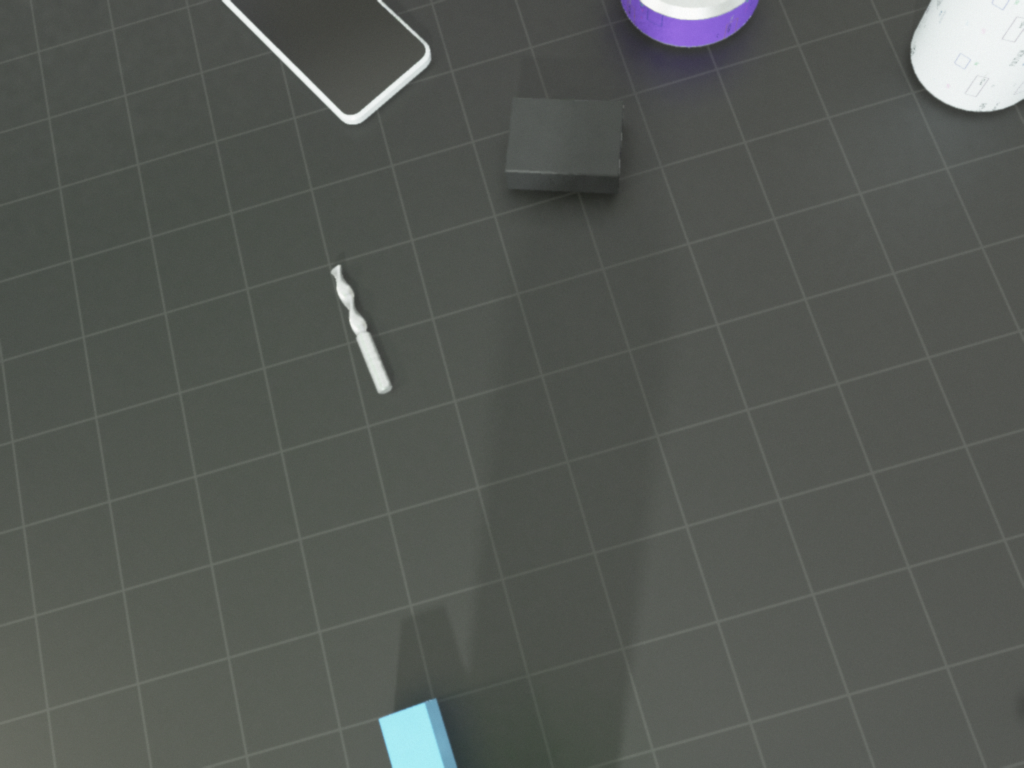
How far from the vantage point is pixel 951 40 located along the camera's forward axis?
0.501 m

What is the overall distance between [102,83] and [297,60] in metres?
0.130

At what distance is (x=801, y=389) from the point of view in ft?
1.674

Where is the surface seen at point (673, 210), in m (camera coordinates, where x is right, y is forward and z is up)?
(0.093, 0.543, 0.100)

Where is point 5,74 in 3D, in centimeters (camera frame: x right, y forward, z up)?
(-32.7, 60.9, 20.0)

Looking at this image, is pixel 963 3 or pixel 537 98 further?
pixel 537 98

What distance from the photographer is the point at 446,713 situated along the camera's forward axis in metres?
0.485

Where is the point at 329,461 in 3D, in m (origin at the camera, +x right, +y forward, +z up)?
(-0.102, 0.524, -0.043)

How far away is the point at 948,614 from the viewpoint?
475 millimetres

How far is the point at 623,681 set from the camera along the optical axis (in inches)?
18.93

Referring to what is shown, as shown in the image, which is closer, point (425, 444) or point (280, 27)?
point (425, 444)

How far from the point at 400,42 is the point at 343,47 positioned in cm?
3.6

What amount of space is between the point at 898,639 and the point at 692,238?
23.9 cm

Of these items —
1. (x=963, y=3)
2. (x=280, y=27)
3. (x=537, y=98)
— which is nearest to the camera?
(x=963, y=3)

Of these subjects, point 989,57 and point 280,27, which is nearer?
point 989,57

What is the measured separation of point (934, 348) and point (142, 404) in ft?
1.455

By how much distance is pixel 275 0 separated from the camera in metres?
0.594

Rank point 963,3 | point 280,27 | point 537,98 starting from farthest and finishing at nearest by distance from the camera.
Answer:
point 280,27
point 537,98
point 963,3

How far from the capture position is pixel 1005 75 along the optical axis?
50.2 centimetres

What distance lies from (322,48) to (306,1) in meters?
0.036

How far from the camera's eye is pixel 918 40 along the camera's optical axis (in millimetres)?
536

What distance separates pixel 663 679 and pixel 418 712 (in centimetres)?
12.5

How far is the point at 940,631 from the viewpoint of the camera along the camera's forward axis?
47.3cm
